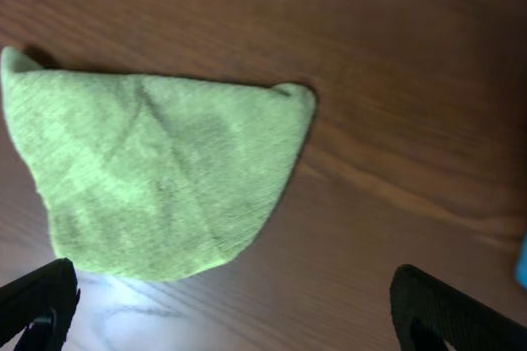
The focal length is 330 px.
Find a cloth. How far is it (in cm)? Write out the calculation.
Position in the image: (159, 154)
Edges: (21, 156), (281, 190)
Apparent size = sqrt((281 - 21)^2 + (190 - 156)^2) = 262 px
Actual size: about 26.5 cm
Depth = focal length * actual size / apparent size = 330 * 26.5 / 262 = 33.4 cm
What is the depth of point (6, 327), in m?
0.067
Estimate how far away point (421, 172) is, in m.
0.300
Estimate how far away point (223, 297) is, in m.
0.320
